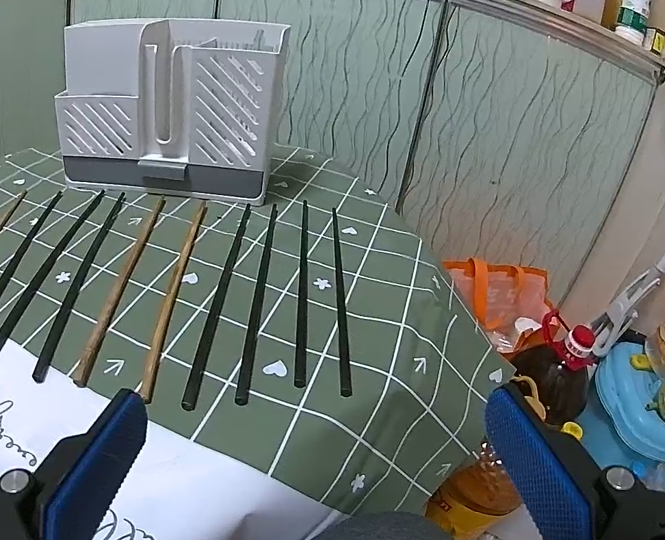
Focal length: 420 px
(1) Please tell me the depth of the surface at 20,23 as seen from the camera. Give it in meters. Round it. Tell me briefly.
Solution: The surface at 20,23 appears at a camera distance of 0.64 m.
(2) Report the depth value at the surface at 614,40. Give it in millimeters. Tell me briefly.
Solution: In camera coordinates, the surface at 614,40 has a depth of 559 mm.
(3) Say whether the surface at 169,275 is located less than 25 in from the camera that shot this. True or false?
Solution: True.
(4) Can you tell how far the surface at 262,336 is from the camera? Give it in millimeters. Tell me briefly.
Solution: Looking through the camera, the surface at 262,336 is about 292 mm away.
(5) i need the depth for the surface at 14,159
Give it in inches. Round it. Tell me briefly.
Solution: The distance between the lens and the surface at 14,159 is 17 in.
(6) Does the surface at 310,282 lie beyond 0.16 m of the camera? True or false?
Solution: True.
